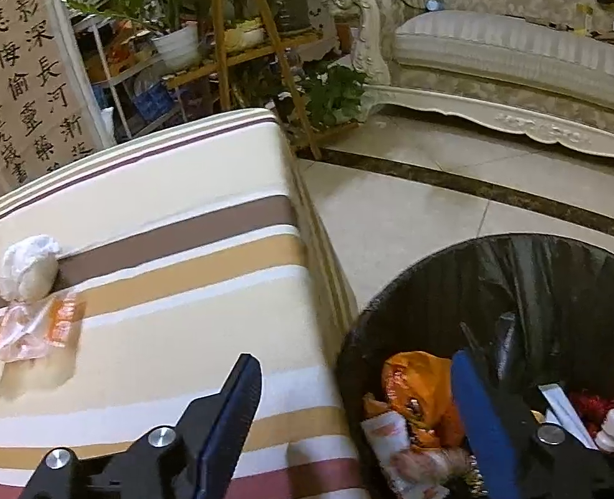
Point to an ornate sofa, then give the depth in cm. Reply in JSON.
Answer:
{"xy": [550, 65], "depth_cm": 99.8}

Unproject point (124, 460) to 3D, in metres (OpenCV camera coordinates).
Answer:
(-0.041, 0.045, 0.067)

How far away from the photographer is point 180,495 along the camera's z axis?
0.208ft

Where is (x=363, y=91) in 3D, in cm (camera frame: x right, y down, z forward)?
(20.0, -60.1, 135.0)

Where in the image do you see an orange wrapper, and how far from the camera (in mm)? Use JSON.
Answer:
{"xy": [33, 327], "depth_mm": 169}

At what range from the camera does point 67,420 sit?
140 millimetres

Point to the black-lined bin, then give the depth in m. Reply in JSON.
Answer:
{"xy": [537, 252], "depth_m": 0.257}

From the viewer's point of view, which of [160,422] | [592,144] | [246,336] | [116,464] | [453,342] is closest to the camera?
[116,464]

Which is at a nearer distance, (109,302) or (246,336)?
(246,336)

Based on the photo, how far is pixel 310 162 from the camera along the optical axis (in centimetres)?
143.1

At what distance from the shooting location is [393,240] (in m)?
1.067

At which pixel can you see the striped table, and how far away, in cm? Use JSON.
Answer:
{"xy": [132, 408], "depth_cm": 14.1}

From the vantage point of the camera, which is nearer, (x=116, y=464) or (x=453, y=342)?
(x=116, y=464)

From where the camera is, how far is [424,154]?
1.360m

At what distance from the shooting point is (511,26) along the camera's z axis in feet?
3.561

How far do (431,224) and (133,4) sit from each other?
3.879ft

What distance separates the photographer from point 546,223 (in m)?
1.005

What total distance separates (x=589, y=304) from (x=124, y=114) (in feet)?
4.687

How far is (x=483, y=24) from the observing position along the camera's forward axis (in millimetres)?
1125

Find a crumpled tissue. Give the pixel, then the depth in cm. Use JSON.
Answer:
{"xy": [30, 268], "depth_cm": 18.5}

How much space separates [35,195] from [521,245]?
46.2cm

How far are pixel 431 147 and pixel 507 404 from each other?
144.5 cm
